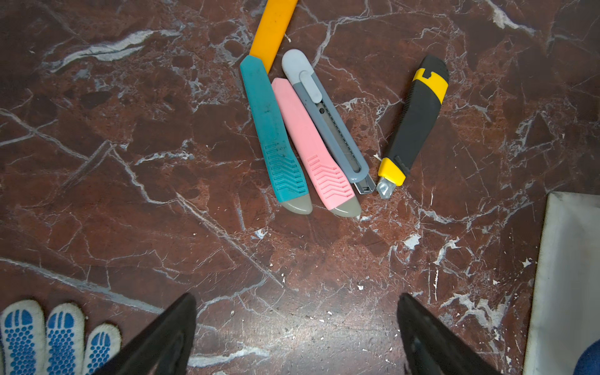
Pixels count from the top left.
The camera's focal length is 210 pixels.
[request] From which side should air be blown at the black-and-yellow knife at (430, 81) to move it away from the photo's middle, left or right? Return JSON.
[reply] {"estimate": "left"}
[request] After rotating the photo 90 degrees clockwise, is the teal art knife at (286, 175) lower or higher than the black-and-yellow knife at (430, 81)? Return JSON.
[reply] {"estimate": "higher"}
